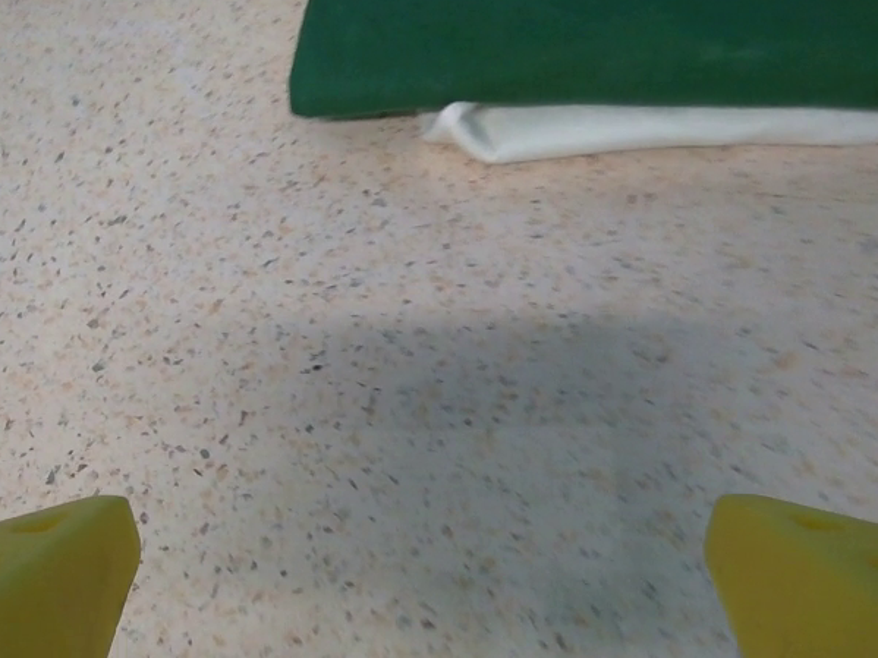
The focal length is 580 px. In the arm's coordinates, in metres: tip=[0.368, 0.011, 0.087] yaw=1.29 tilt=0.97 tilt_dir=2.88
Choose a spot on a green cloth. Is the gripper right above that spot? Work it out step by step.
Green cloth: at (406, 34)
Going straight down, the gripper lands at: (427, 569)
Gap right in the picture ≈ -0.005 m
Gap up in the picture ≈ 0.177 m
Picture right, in the arm's axes = (cos(yaw), sin(yaw)) = (cos(1.29), sin(1.29)) = (0.277, 0.961)
Picture up, in the arm's axes = (-sin(yaw), cos(yaw)) = (-0.961, 0.277)
Move = gap right × picture right + gap up × picture up = -0.005 × (0.277, 0.961) + 0.177 × (-0.961, 0.277) = (-0.171, 0.044) m
Goal = tip + move = (0.368, 0.011) + (-0.171, 0.044) = (0.197, 0.055) m
Length of the move = √((-0.171)² + 0.044²) = 0.177 m
Lined up (within 0.02 m)? 0.177 ≥ 0.02, so no
